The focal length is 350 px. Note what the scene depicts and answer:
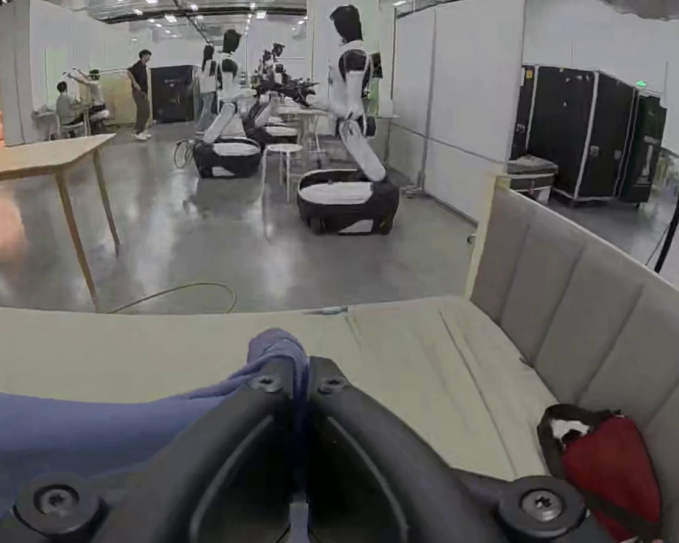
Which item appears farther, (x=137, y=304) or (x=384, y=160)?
(x=384, y=160)

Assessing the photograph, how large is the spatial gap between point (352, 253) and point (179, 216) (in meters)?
1.463

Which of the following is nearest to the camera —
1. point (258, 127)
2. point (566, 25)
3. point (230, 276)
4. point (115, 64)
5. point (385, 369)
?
point (385, 369)

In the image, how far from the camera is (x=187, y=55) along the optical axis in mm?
5678

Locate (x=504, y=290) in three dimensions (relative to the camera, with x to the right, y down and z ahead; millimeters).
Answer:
(434, 62, 854)

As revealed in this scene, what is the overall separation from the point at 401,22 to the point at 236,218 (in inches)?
102.96

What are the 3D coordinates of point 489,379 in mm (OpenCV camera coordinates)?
(343, 253, 731)

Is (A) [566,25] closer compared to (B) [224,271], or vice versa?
(B) [224,271]

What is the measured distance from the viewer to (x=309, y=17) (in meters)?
4.443

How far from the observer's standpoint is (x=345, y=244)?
2273 mm

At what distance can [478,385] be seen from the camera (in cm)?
71.9

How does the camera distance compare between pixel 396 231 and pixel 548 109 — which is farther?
pixel 548 109

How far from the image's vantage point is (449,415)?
0.655 m

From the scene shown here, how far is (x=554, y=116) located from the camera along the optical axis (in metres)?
3.149

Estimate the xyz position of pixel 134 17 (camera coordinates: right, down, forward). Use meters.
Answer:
(-4.248, -5.196, 4.934)

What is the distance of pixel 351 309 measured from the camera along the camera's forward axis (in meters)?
0.957

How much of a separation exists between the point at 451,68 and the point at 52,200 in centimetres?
416.7

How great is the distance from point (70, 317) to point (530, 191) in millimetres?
3817

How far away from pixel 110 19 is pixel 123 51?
2.754ft

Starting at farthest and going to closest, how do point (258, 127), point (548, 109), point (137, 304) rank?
1. point (258, 127)
2. point (548, 109)
3. point (137, 304)

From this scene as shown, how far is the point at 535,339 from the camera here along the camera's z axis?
739mm

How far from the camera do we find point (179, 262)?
1956 mm

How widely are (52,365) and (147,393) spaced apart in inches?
10.70
